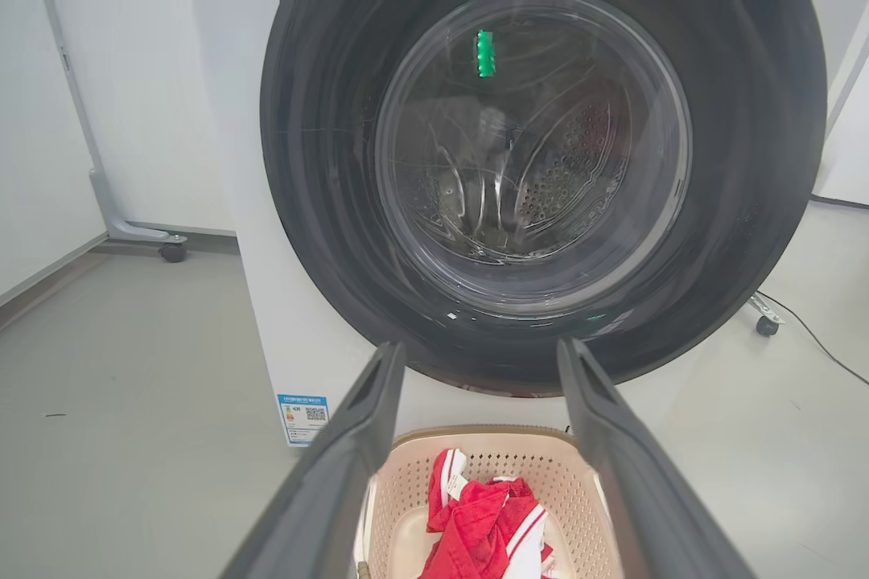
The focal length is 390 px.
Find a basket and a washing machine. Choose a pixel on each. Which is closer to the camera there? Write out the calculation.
Basket: at (529, 453), depth: about 51.6 cm
Washing machine: at (519, 167), depth: about 41.6 cm
Depths: 41.6 < 51.6
Answer: washing machine
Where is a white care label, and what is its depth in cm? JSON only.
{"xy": [304, 408], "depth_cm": 52.5}
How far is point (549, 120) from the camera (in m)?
0.39
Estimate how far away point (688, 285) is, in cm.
38.3
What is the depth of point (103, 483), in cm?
50.5
